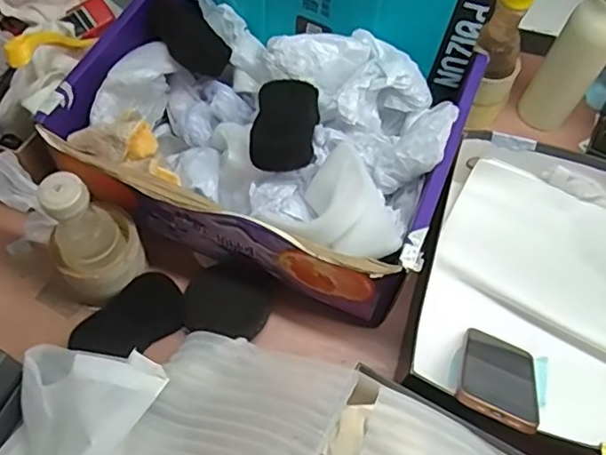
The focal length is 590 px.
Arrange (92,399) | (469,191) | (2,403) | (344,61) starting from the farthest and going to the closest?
(469,191)
(344,61)
(2,403)
(92,399)

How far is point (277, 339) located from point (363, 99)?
0.903 ft

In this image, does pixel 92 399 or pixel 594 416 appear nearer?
pixel 92 399

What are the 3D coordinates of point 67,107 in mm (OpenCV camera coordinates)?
(-247, -125, 620)

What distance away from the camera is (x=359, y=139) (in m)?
0.62

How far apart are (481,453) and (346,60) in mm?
415

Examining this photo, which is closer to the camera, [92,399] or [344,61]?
[92,399]

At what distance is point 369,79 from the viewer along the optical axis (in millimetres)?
626

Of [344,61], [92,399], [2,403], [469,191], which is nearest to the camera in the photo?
[92,399]

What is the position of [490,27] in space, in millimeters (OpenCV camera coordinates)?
(221, -236, 696)

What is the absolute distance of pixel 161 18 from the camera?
0.69 metres

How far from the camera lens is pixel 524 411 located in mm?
520

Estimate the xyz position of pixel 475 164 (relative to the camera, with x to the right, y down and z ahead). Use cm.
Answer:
(20.9, -7.6, 71.6)

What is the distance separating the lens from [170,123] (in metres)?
0.70

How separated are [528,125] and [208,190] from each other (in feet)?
1.50

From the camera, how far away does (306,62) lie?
2.100ft

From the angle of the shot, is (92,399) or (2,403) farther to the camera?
(2,403)

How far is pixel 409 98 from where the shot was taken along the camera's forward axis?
25.27 inches

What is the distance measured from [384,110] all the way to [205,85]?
215 mm

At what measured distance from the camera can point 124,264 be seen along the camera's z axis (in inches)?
23.88

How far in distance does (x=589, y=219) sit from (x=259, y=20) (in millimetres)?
465

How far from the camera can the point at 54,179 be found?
51.1 cm

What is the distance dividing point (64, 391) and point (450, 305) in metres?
0.41
